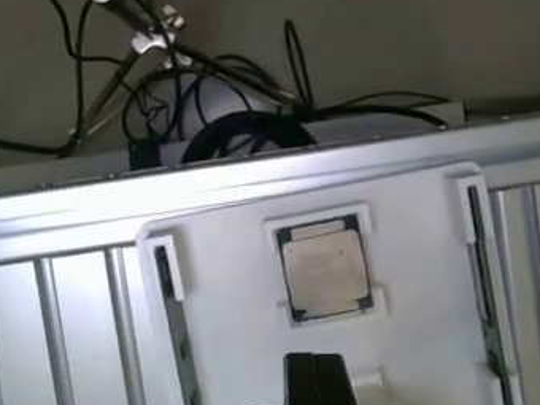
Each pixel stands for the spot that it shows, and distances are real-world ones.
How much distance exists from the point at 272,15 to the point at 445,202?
0.895 m

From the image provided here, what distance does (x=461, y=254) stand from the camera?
354 millimetres

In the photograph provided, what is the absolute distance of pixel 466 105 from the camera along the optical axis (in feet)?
3.924

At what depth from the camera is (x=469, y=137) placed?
35.3cm

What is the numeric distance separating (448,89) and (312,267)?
0.947m

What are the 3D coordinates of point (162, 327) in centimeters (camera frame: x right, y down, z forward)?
(-5.8, 6.7, 34.4)

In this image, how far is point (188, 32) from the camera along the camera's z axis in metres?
1.157

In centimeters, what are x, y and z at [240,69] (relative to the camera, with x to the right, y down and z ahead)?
(-5.6, -25.4, 116.9)

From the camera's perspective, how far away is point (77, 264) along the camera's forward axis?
353 millimetres

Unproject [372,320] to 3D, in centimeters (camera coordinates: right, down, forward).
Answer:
(5.7, 6.4, 35.3)

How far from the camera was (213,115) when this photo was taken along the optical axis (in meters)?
1.181

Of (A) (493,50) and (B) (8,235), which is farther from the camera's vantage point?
(A) (493,50)

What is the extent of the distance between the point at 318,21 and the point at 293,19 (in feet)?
0.160

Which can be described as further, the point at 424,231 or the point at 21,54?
the point at 21,54

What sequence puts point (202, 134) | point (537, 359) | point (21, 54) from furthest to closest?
1. point (21, 54)
2. point (202, 134)
3. point (537, 359)

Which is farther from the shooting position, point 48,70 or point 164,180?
point 48,70

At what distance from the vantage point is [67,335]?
1.175 feet

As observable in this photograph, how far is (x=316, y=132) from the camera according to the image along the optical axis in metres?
1.131

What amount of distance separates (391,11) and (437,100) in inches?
7.60

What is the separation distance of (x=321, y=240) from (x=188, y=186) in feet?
0.261

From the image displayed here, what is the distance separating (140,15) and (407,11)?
0.682 metres

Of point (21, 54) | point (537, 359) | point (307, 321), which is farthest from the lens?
point (21, 54)

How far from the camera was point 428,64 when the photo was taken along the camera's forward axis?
3.887ft
